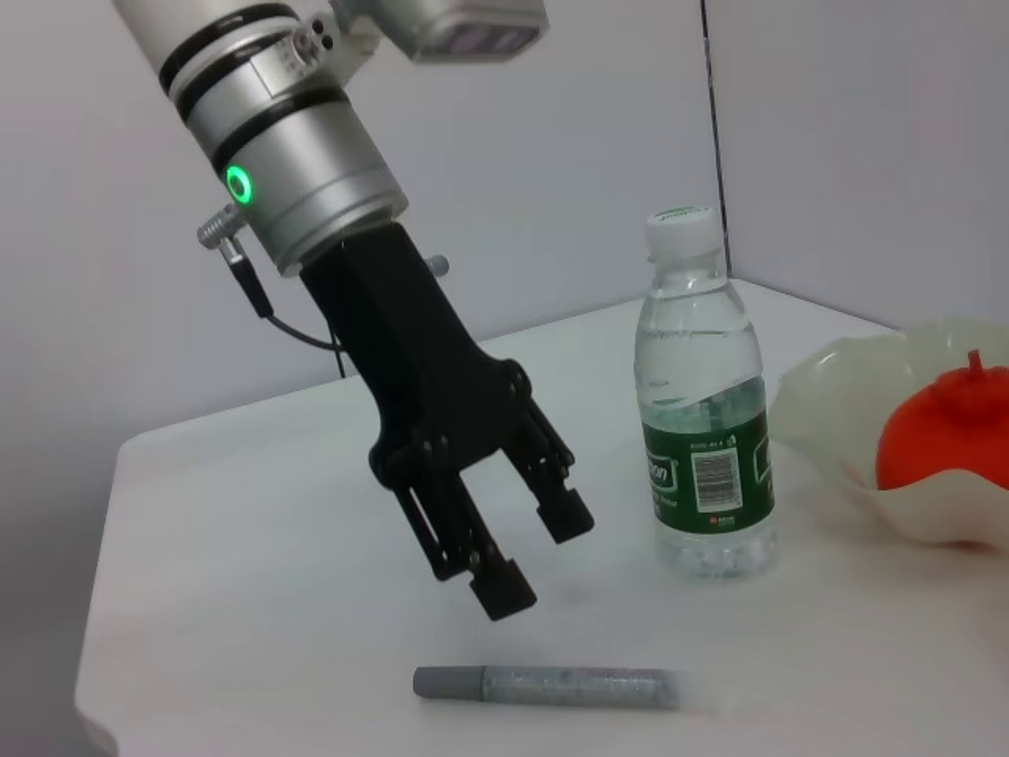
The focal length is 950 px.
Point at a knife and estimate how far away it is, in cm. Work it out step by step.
Location: (544, 686)
Opposite edges: (412, 682), (677, 690)
Apparent size = √((677 - 412)² + (690 - 682)²) = 265 px
Actual size ≈ 11.4 cm
Distance from the camera = focal length × actual size / apparent size = 950 × 11.4 / 265 = 40.9 cm
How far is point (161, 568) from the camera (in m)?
0.585
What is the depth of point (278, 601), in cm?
52.5
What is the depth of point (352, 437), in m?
0.733
